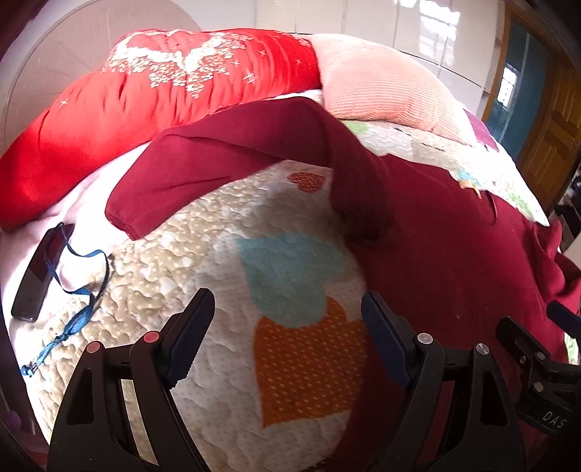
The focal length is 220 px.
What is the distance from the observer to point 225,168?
220mm

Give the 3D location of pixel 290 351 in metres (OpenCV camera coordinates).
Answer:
(0.002, 0.076, 0.137)

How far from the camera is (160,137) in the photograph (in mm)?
170

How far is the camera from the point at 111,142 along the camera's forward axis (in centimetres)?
24.4

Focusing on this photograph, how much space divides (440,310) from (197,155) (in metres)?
0.254

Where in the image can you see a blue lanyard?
(78, 321)

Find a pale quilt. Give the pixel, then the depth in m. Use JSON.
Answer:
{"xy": [218, 381], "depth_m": 0.117}

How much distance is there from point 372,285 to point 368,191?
0.235 ft

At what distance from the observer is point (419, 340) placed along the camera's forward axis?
69mm

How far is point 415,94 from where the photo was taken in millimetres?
328

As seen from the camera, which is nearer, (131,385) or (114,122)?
(131,385)

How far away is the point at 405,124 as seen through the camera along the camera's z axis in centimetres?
39.9

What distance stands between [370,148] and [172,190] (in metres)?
0.292

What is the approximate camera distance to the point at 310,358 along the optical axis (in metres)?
0.134

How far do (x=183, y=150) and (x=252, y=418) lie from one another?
22.3 centimetres

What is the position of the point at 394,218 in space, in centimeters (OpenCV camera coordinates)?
(10.6, -2.0, 20.4)

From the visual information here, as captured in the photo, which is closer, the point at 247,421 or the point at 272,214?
the point at 247,421

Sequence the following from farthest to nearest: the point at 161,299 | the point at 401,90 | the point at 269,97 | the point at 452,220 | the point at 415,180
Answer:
1. the point at 269,97
2. the point at 401,90
3. the point at 415,180
4. the point at 452,220
5. the point at 161,299

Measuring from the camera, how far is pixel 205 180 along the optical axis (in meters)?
0.225
